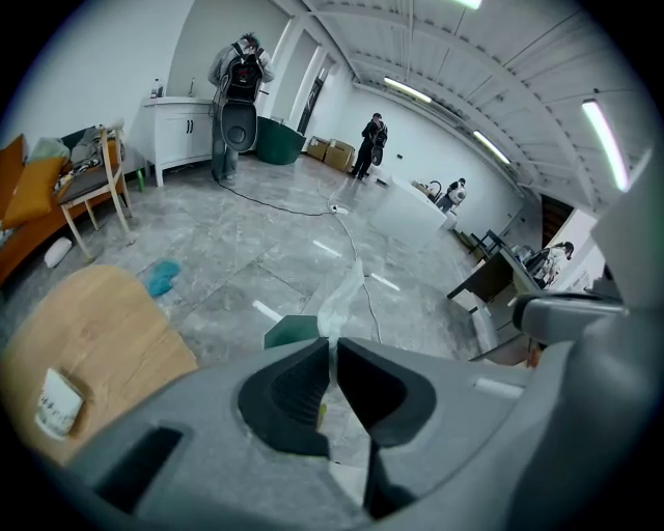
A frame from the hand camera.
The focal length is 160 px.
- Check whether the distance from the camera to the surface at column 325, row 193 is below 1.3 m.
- No.
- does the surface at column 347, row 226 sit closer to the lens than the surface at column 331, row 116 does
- Yes.
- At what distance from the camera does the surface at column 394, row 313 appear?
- Roughly 0.98 m.
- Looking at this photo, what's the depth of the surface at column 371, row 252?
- Roughly 1.40 m.
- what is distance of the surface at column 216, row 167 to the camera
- Roughly 1.23 m.
